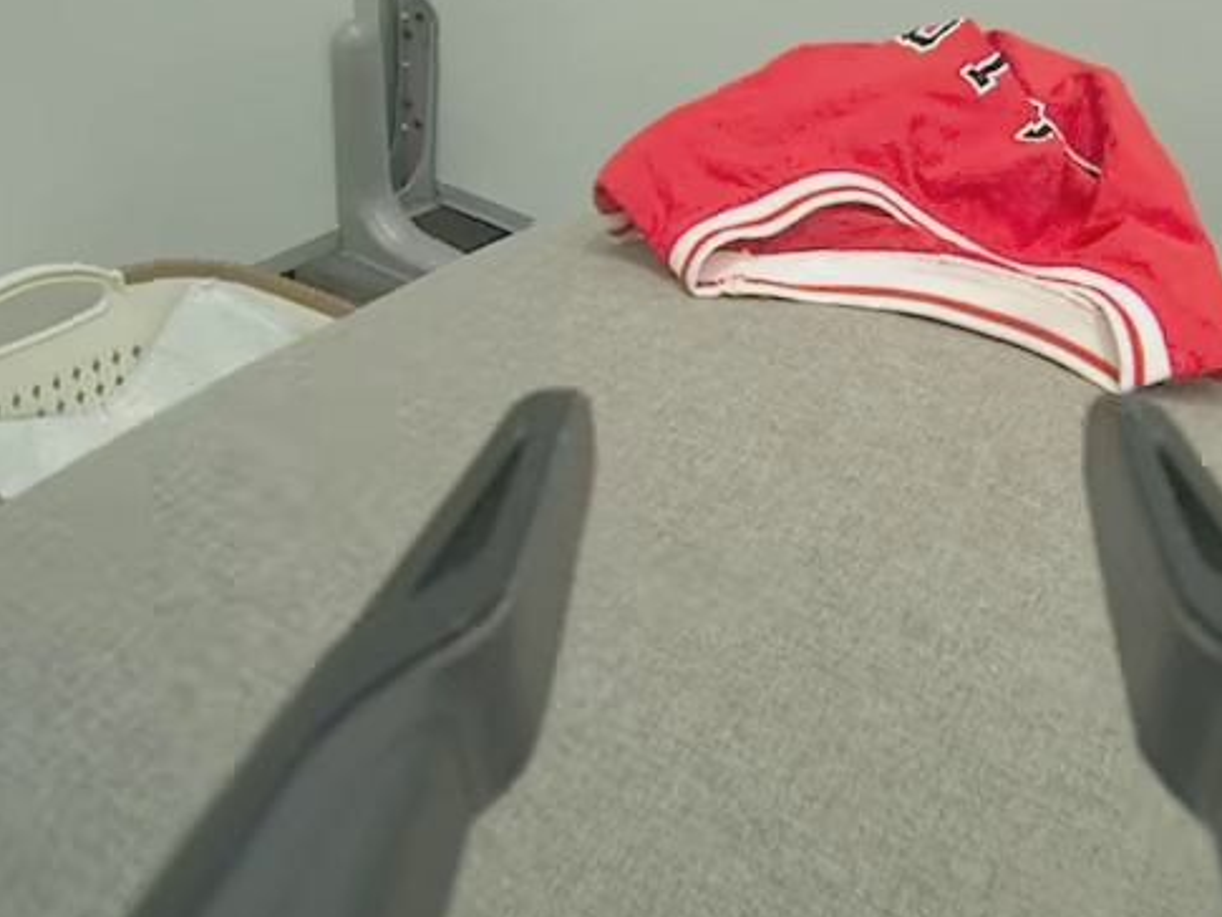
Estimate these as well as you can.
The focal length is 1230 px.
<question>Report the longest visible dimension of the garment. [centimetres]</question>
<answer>21.0 centimeters</answer>
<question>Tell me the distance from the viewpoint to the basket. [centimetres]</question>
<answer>72.7 centimeters</answer>
